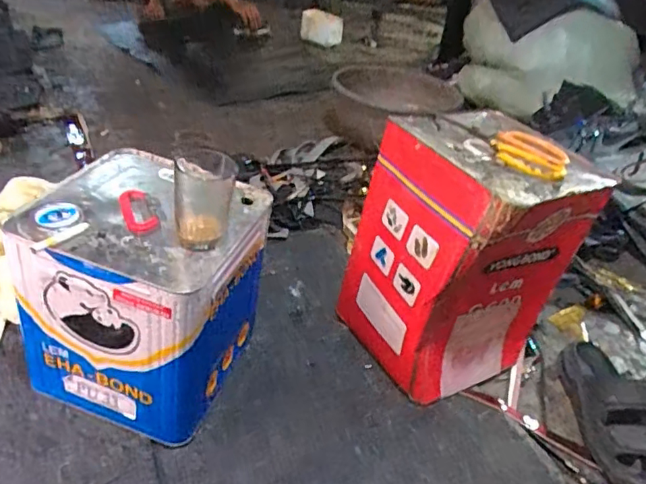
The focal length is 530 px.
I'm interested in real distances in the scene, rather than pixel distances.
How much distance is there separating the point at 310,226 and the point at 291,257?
13.3 cm

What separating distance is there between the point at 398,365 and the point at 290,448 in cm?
18.7

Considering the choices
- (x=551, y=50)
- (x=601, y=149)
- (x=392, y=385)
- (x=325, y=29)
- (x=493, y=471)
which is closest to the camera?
(x=493, y=471)

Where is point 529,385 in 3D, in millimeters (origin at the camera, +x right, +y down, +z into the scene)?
(329, 228, 843)

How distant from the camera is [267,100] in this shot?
1671 mm

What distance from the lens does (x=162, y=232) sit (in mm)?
597

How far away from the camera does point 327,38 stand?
2.190m

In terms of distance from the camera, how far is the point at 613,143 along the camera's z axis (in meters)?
1.323

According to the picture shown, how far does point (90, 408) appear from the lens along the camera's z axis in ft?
2.228

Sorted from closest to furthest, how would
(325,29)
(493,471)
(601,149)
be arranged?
(493,471) → (601,149) → (325,29)

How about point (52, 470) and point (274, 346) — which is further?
point (274, 346)

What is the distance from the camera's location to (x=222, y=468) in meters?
0.662

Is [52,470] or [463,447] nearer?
[52,470]

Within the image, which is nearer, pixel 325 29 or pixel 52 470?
pixel 52 470

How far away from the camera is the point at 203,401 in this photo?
703 mm

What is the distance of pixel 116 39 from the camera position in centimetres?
255.8

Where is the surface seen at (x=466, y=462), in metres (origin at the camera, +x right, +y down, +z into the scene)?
(0.190, 0.290, 0.698)

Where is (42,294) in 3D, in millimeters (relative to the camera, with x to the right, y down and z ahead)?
(-309, 58, 584)

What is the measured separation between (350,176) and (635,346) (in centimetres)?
68.0

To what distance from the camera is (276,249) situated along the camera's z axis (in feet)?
3.339

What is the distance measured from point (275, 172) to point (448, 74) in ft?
3.669

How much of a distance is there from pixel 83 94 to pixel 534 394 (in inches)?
58.99

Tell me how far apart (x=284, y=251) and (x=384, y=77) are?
92.4 cm
